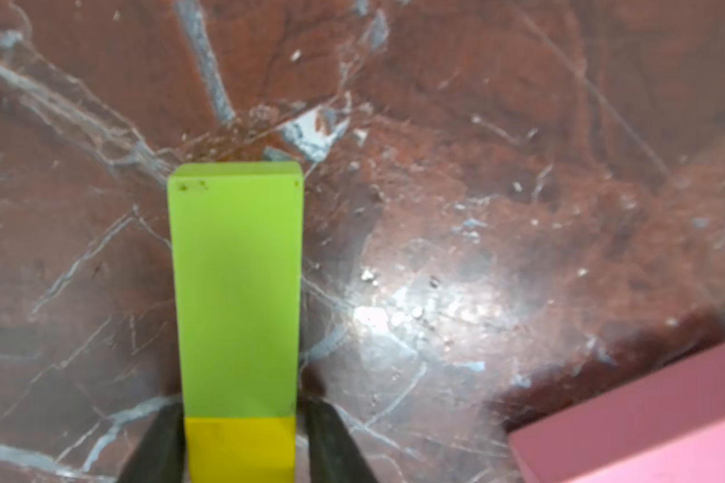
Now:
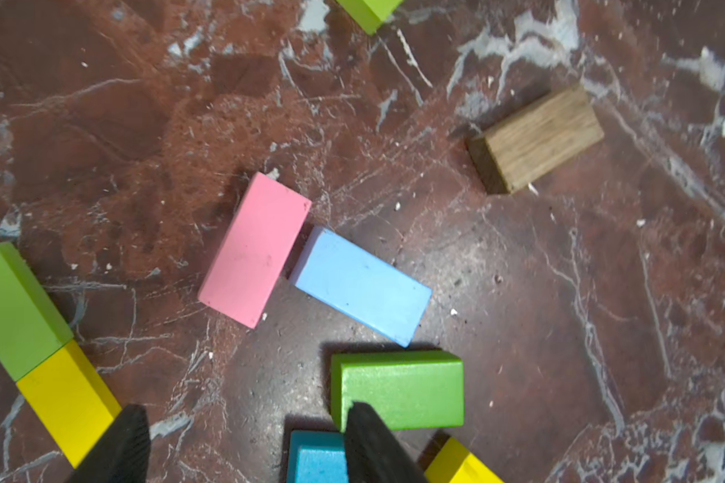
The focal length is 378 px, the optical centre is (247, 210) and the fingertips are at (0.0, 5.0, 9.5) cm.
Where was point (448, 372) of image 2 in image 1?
out of view
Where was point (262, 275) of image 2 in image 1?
out of view
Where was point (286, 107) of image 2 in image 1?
out of view
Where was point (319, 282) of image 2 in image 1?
out of view
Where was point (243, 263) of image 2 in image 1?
[661, 482]
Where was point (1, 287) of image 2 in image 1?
[264, 263]
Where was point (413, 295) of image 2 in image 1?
out of view
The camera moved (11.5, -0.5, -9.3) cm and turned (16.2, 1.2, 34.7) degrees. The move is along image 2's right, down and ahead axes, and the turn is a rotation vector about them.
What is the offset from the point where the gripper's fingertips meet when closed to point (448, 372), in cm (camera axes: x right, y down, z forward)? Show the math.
In image 1: out of view, so can't triangulate
Estimated depth ≈ 17.7 cm
Right of the camera ≈ 9.5 cm
Down from the camera ≈ 7.1 cm
Offset = (right, down, depth) - fingertips = (9.5, 7.1, 17.7) - (0.0, 5.0, 9.5) = (9.5, 2.1, 8.2) cm
Would closing now pinch that exact spot? no
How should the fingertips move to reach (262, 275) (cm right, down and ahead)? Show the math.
In image 1: out of view, so can't triangulate
Estimated depth ≈ 16.9 cm
Right of the camera ≈ 0.7 cm
Down from the camera ≈ 2.7 cm
Offset = (right, down, depth) - fingertips = (0.7, 2.7, 16.9) - (0.0, 5.0, 9.5) = (0.7, -2.3, 7.4) cm
Would closing now pinch that exact spot? no
